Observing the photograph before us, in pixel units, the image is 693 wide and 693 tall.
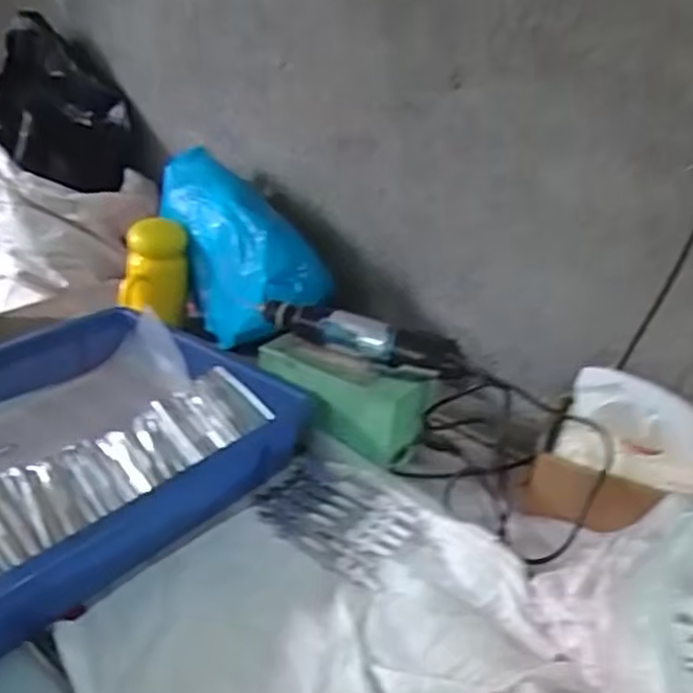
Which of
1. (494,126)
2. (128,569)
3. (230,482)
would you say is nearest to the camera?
(128,569)

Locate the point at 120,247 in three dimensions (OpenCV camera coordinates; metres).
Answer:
(-0.321, -0.141, 1.037)

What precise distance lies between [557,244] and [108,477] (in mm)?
470

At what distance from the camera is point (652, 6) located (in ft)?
2.102

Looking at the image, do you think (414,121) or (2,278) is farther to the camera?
(2,278)

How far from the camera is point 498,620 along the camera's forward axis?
0.539 metres

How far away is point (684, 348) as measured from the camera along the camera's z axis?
660 millimetres

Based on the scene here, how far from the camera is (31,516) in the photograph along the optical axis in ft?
1.696

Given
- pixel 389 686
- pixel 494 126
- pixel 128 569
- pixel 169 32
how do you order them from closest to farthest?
pixel 389 686 < pixel 128 569 < pixel 494 126 < pixel 169 32

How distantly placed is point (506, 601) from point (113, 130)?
85.4 cm

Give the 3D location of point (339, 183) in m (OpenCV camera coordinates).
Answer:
(-0.008, -0.199, 0.888)

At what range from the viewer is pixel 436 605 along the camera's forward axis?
20.75 inches

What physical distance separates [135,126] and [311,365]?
588mm

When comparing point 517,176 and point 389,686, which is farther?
point 517,176

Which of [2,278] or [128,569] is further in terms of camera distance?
[2,278]

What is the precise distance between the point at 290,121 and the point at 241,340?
11.02 inches

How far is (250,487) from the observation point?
646 millimetres

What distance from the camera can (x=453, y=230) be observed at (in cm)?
79.8

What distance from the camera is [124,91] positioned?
1.068 meters

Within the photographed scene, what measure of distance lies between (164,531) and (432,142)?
19.43 inches

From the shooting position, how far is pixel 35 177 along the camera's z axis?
0.972 meters

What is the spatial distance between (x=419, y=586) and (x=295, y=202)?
21.66 inches

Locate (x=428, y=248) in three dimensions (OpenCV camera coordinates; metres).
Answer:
(0.094, -0.112, 0.835)
